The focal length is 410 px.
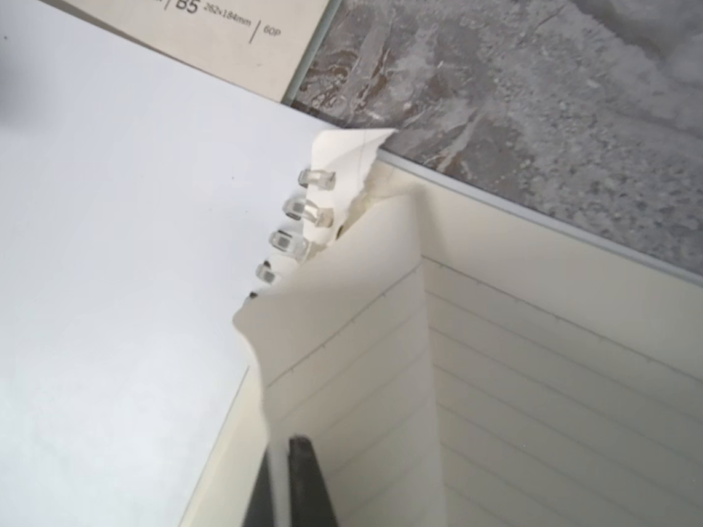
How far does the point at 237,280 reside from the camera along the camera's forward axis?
12.4cm

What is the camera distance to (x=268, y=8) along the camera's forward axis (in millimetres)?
136

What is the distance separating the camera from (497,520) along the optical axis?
0.378 ft

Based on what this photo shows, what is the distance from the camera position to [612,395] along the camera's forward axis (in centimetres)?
11.6

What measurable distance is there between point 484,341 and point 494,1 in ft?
0.317

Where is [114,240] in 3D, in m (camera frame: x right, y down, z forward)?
(-0.080, -0.007, 0.129)

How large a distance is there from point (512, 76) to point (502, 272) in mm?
55

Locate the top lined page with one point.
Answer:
[360,344]

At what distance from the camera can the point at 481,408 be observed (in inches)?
4.66

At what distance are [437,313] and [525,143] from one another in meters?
0.052

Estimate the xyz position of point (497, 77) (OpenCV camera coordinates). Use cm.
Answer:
(4.3, -5.3, 12.8)

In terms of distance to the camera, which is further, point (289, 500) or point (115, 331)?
point (115, 331)

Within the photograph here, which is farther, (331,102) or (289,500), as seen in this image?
(331,102)

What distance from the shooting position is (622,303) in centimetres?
11.8

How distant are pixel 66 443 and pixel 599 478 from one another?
150mm

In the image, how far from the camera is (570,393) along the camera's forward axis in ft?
0.383

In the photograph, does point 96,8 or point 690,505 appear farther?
point 96,8

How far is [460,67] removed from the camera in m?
0.129
